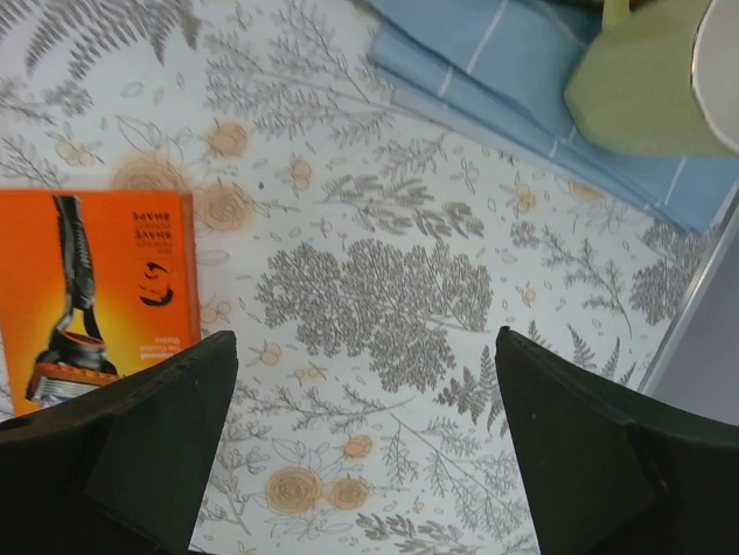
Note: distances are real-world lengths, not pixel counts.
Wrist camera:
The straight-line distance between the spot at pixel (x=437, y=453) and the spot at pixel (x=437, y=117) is 0.235 m.
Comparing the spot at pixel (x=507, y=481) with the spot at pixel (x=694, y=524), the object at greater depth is the spot at pixel (x=507, y=481).
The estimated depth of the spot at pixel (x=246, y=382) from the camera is 0.300 m.
